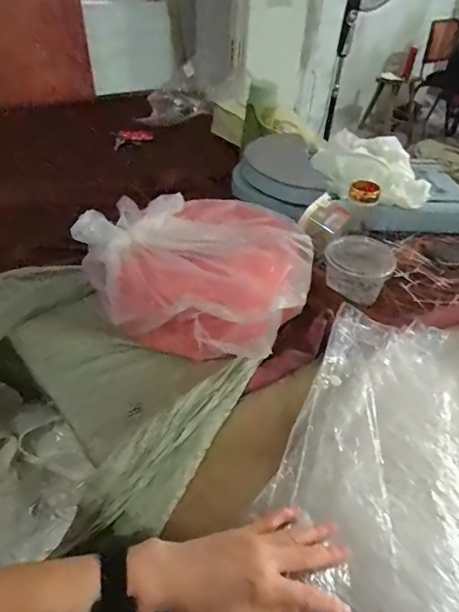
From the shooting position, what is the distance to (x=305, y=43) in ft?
6.781

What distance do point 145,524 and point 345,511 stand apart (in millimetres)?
211

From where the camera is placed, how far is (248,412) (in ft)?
1.823

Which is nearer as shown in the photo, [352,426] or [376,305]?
[352,426]

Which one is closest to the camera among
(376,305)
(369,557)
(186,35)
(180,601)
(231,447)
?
(180,601)

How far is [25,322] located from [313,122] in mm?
2423

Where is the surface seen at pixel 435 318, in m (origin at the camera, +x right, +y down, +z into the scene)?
(0.324, 0.020, 0.687)

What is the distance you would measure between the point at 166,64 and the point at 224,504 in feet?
7.719

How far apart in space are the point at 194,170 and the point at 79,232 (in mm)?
861

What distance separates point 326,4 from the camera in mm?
2131

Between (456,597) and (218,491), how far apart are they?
24.5 centimetres

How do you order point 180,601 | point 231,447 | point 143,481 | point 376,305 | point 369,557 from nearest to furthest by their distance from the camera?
1. point 180,601
2. point 369,557
3. point 143,481
4. point 231,447
5. point 376,305

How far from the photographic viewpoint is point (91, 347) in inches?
24.82

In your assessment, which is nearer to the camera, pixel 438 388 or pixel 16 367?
pixel 438 388

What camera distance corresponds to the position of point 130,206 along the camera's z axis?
2.010ft

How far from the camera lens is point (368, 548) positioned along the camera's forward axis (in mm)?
435

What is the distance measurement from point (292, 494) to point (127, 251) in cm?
36.7

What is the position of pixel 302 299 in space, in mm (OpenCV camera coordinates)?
(93, -8, 555)

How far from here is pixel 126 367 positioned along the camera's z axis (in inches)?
24.33

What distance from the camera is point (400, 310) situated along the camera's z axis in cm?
71.7

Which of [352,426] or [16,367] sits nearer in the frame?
[352,426]

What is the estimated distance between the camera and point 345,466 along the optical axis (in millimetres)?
499

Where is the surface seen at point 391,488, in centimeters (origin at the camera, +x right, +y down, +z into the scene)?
(17.7, 20.0, 47.7)
